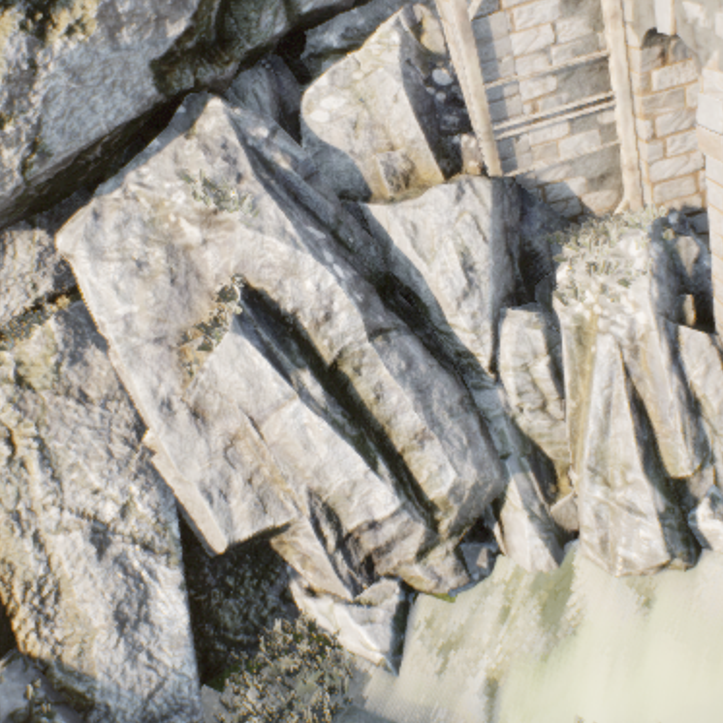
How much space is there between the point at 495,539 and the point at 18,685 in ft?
24.8

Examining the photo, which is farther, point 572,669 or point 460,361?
point 460,361

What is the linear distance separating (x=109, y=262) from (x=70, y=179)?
1825 mm

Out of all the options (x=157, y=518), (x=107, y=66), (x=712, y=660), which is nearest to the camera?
(x=712, y=660)

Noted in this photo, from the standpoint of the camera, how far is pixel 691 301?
9.42 m

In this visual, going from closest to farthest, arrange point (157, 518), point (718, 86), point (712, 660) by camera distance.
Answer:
point (718, 86) < point (712, 660) < point (157, 518)

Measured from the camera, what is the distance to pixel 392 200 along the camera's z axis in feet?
33.2

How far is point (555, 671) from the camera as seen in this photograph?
9.08 metres

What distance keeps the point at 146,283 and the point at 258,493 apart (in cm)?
384

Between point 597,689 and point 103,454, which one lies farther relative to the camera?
point 103,454

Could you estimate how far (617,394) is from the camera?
9.56 meters

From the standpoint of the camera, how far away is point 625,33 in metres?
9.01

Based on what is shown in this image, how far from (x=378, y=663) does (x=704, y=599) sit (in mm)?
4683

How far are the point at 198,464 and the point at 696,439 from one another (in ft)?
24.7

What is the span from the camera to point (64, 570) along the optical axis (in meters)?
10.5

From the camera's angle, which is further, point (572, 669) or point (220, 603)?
point (220, 603)

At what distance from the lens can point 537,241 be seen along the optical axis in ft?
35.1

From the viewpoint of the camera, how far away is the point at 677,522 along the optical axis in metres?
9.47

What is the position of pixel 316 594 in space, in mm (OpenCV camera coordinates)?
(-731, 3684, 10826)

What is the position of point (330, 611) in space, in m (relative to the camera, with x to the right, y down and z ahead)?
(-0.49, 3.83, 10.49)

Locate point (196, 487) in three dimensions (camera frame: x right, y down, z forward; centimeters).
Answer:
(-257, 188, 1008)

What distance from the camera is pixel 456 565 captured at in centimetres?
1043

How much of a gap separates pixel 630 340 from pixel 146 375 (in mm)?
7612
